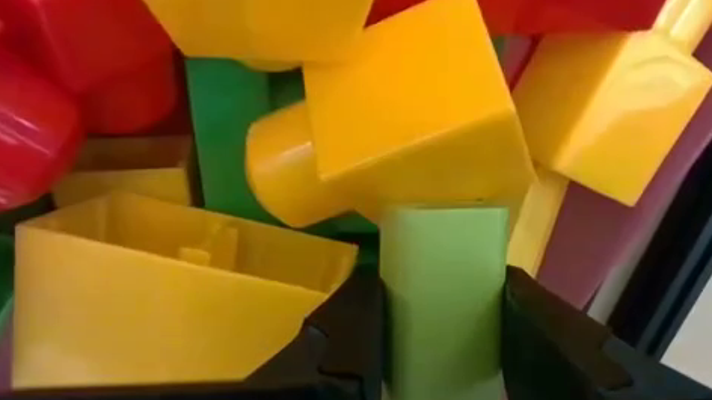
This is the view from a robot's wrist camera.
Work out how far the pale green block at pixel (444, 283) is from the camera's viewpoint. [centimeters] Approximately 8.3 cm.
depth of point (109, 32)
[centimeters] Approximately 8.8 cm.
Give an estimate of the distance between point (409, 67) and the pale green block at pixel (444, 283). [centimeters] Approximately 3.7 cm.
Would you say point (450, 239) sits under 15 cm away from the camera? Yep.
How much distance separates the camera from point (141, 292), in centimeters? Approximately 9.6 cm.
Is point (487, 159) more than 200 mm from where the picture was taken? Nope.
